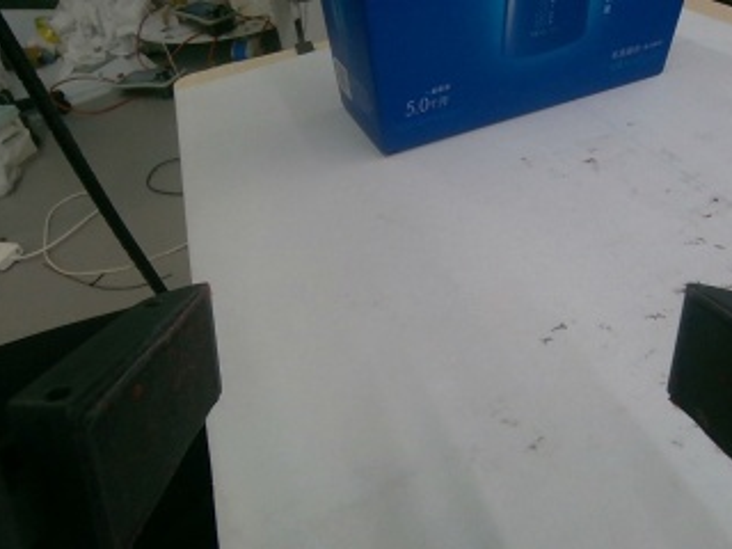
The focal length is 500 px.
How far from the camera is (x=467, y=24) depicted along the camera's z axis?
33.9cm

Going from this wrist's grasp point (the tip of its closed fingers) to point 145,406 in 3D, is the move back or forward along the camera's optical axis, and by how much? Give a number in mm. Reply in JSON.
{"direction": "back", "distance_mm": 43}

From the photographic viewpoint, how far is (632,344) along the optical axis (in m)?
0.22

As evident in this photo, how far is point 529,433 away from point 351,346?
0.319 feet

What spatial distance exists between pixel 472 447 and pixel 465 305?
0.08 meters

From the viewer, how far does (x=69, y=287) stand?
1.38 metres

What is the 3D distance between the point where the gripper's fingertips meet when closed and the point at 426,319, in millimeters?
150

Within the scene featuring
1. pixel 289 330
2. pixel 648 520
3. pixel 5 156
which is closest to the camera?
pixel 648 520

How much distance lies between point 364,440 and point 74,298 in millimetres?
1352

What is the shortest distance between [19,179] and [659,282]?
2216 mm

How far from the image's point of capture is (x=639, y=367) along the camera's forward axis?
21.4 cm

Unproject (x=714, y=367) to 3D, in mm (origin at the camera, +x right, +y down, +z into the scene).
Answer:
(56, 15, 76)

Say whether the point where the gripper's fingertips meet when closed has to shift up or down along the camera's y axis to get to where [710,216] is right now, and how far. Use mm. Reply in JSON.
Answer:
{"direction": "up", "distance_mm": 40}

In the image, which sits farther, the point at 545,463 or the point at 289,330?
the point at 289,330

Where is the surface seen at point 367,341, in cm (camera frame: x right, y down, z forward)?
(0.1, 3.5, 25.7)

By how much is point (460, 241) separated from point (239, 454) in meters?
0.17

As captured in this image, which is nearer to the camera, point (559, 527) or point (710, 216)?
point (559, 527)

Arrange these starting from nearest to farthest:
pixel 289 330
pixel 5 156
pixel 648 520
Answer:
pixel 648 520 → pixel 289 330 → pixel 5 156

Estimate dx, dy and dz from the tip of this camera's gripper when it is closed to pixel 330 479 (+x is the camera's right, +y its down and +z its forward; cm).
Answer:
(-3.1, 7.9, 9.7)

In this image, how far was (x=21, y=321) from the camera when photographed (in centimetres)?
131.3

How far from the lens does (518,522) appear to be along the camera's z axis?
18.1 cm

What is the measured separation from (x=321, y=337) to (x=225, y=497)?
0.09 m

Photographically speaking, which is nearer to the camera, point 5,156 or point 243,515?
point 243,515

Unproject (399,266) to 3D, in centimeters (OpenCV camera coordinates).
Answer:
(2.0, -0.5, 29.2)

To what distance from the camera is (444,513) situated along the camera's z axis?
189mm

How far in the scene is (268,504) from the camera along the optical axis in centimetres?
20.7

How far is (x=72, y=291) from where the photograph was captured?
1364mm
